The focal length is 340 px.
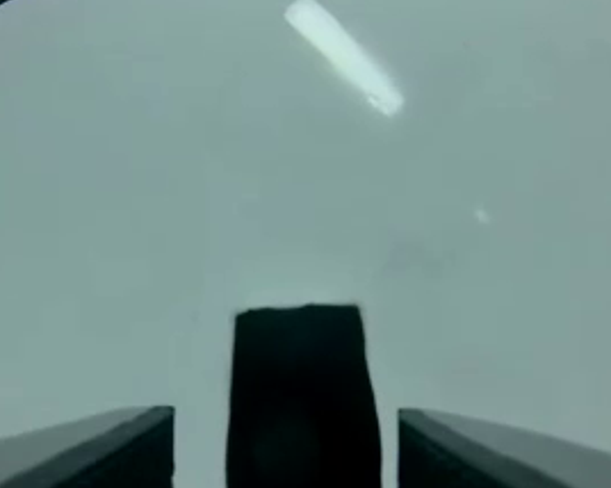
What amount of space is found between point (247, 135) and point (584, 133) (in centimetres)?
21.4

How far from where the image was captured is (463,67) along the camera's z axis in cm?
19.8

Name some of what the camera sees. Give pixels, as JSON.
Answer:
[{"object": "eraser", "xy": [304, 448]}]

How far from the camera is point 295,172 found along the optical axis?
0.591ft

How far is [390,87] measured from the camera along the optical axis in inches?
7.63

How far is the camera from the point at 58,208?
0.179 meters

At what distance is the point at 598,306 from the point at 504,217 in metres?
0.072

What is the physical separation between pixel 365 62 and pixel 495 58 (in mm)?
92

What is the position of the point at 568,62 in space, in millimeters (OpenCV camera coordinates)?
(194, -129, 200)

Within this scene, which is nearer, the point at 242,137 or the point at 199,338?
the point at 199,338

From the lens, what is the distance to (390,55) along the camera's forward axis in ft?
0.660

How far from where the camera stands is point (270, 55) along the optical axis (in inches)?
8.01

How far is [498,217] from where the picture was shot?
170 millimetres

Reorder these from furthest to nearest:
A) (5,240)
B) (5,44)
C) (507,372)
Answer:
(5,44), (5,240), (507,372)

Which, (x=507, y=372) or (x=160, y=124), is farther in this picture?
(x=160, y=124)

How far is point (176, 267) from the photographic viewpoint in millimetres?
167

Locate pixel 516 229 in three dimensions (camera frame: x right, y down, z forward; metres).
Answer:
(0.112, -0.007, 0.168)

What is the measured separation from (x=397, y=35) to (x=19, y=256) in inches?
11.13
